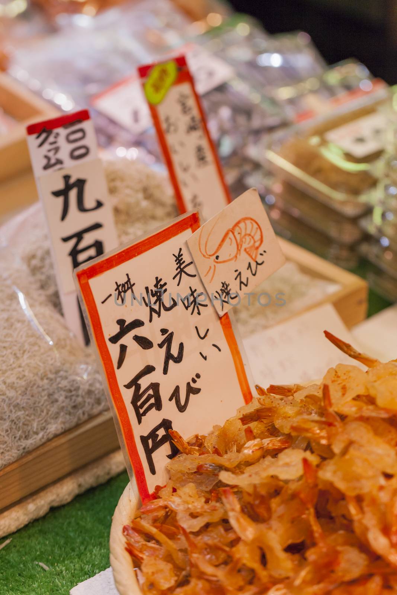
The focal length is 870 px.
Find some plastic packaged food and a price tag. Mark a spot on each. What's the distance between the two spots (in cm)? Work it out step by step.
Plastic packaged food: pixel (335, 154), depth ≈ 96.3 cm
Price tag: pixel (160, 347), depth ≈ 55.1 cm
Offset across the image ≈ 25.7 cm
Depth offset = 96.3 - 55.1 = 41.2 cm
Straight-line distance = √(offset across the image² + depth offset²) = √(25.7² + 41.2²) = 48.6 cm
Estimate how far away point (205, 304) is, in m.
0.569
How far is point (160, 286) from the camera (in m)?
0.549
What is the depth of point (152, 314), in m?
0.547
